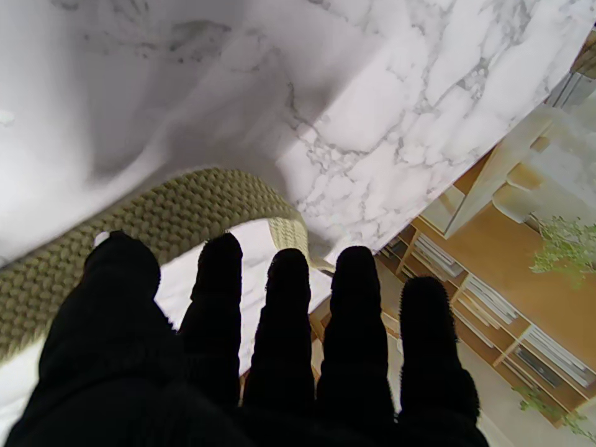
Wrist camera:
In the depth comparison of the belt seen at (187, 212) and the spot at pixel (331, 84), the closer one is the belt seen at (187, 212).
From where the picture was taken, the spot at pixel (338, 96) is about 18.0 centimetres away.
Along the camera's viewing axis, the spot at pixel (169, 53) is 10.7 centimetres out.
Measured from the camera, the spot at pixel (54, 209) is 11.7 centimetres away.
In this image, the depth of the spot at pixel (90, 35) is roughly 8.9 centimetres.
